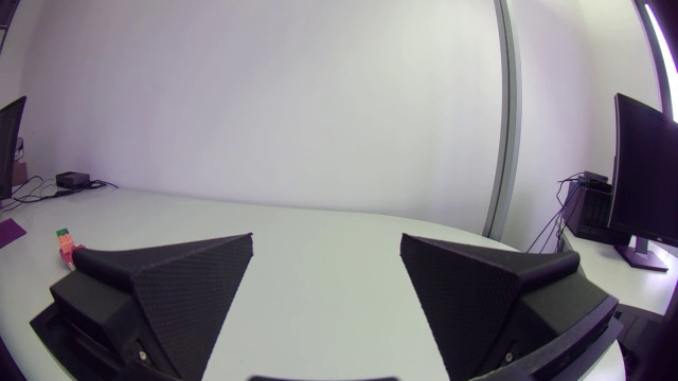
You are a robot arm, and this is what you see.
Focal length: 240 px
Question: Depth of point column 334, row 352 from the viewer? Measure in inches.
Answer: 9.3in

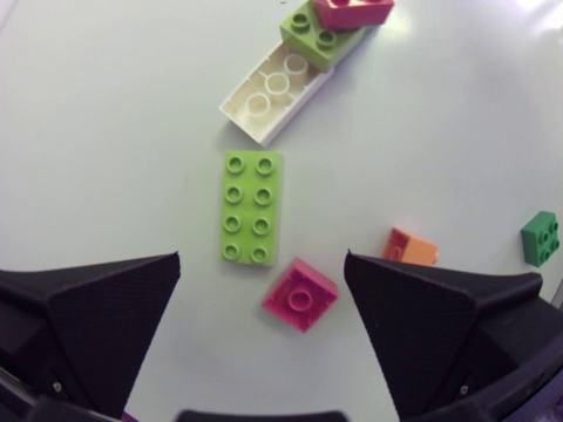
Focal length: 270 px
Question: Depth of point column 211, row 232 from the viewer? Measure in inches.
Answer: 6.6in

